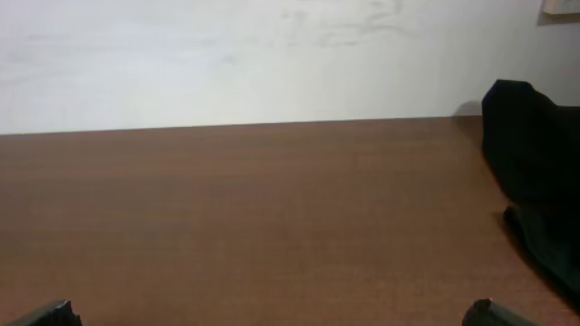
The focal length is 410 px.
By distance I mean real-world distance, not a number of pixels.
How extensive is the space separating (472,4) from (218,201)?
418 millimetres

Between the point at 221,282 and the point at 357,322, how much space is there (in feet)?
0.371

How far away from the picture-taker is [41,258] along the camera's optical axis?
1.201 feet

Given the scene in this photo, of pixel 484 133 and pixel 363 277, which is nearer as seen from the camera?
pixel 363 277

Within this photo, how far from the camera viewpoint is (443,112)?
2.053 feet

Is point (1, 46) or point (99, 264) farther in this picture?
point (1, 46)

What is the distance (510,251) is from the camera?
0.361 meters

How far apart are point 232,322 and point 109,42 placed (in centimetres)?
44.2

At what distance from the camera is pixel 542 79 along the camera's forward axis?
1.983 feet

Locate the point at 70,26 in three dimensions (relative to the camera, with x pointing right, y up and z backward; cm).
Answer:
(-30.2, 18.8, -55.1)

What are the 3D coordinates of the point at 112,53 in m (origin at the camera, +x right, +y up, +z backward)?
(-0.251, 0.154, -0.571)

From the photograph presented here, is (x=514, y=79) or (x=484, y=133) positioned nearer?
(x=484, y=133)

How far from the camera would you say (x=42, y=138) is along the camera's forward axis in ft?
1.988

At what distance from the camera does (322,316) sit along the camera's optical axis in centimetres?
30.3

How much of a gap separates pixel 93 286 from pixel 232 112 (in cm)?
34.4

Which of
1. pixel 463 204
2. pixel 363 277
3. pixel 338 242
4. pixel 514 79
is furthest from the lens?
pixel 514 79

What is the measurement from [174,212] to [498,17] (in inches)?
19.17

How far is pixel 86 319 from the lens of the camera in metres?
0.304

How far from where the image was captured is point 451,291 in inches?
12.69

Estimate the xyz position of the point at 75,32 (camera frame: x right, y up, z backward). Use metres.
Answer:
(-0.297, 0.181, -0.555)

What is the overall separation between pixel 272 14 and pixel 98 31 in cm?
24.1

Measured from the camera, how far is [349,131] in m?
0.590

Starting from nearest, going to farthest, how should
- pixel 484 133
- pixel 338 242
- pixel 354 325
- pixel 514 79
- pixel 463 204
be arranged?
pixel 354 325, pixel 338 242, pixel 463 204, pixel 484 133, pixel 514 79
